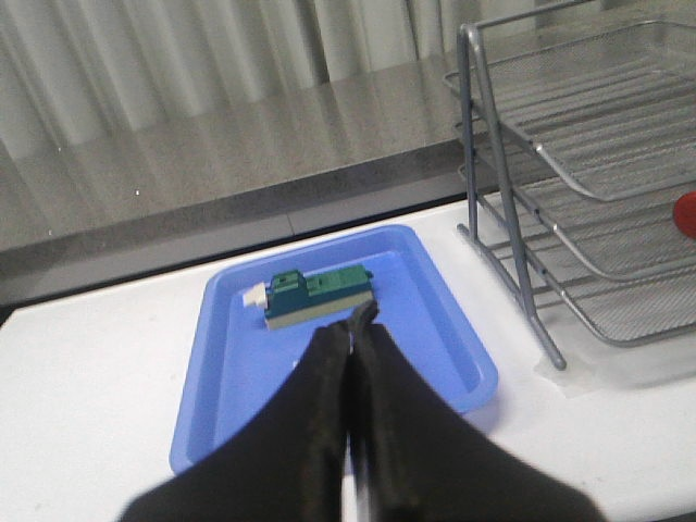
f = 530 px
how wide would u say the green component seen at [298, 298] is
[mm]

46 mm

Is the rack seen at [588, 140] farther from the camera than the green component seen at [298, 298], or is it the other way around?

The green component

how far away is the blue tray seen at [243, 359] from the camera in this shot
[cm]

54.0 cm

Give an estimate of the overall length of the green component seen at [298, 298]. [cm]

11.2 cm

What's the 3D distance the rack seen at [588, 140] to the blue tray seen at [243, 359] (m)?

0.386 m

